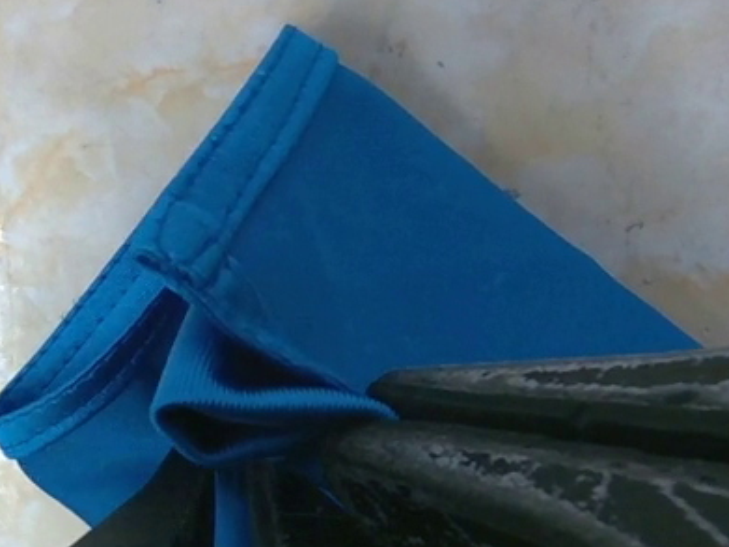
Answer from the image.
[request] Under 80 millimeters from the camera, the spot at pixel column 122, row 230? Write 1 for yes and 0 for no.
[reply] 0
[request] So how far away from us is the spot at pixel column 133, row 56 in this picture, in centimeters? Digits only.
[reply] 14.2
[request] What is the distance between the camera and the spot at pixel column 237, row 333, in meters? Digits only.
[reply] 0.090
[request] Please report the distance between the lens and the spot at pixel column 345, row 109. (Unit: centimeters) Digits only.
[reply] 12.7
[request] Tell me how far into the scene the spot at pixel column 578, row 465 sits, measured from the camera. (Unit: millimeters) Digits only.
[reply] 65
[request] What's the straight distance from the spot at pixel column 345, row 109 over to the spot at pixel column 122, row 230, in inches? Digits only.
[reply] 2.0
